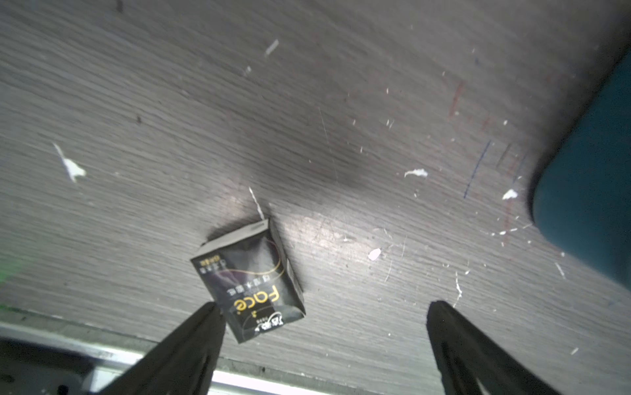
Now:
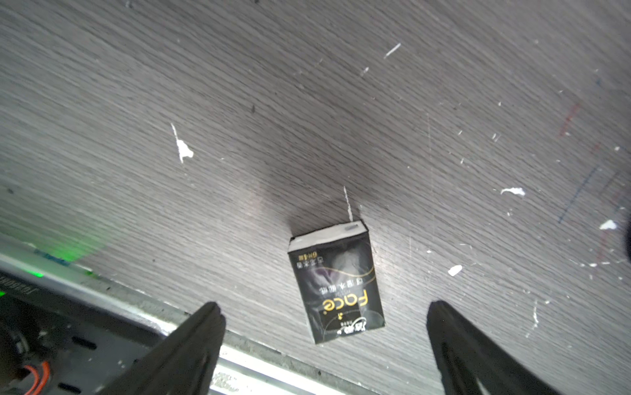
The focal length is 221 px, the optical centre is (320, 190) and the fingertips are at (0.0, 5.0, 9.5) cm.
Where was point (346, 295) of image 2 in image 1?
[255, 293]
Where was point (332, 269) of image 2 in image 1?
[236, 270]
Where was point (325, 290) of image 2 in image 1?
[233, 291]
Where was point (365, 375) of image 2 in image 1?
[307, 365]
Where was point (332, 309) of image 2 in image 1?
[245, 308]
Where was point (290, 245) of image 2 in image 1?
[197, 251]
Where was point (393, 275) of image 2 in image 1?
[315, 267]
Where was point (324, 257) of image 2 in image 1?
[226, 259]
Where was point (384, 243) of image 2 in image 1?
[300, 237]
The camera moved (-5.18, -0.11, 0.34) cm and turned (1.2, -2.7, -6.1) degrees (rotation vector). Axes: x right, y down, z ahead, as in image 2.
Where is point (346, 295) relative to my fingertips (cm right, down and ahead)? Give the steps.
In image 1: (255, 293)
Lens distortion: small
Corrected for the turn = (255, 293) rotated by (-1.2, 2.7, 6.1) degrees = (255, 290)
Disparity in x = 255 − 346 = -91 px
Pixels from centre = 255 − 320 = -65 px
Depth = (focal length × move right − pixels from centre × move ahead) ÷ disparity = (221 × (-5.18) − (-65) × 0.34) ÷ (-91) = (-1144.78 − (-22.1)) ÷ (-91) = -1122.68 ÷ (-91) = 12.3 cm
Right of the camera ≈ 1.5 cm
Down from the camera ≈ 5.5 cm
From the fingertips = (right, down, depth) − fingertips = (1.5, 5.5, 12.3) − (0.0, 5.0, 9.5) = (1.5, 0.5, 2.8) cm
Between the fingers? no
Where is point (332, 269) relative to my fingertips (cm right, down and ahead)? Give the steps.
In image 1: (236, 270)
Lens distortion: small
Corrected for the turn = (236, 270) rotated by (-1.2, 2.7, 6.1) degrees = (239, 265)
Disparity in x = 239 − 332 = -93 px
Pixels from centre = 239 − 320 = -81 px
Depth = (focal length × move right − pixels from centre × move ahead) ÷ disparity = (221 × (-5.18) − (-81) × 0.34) ÷ (-93) = (-1144.78 − (-27.54)) ÷ (-93) = -1117.24 ÷ (-93) = 12.0 cm
Right of the camera ≈ 0.6 cm
Down from the camera ≈ 4.0 cm
From the fingertips = (right, down, depth) − fingertips = (0.6, 4.0, 12.0) − (0.0, 5.0, 9.5) = (0.6, -1.0, 2.5) cm
Between the fingers? no
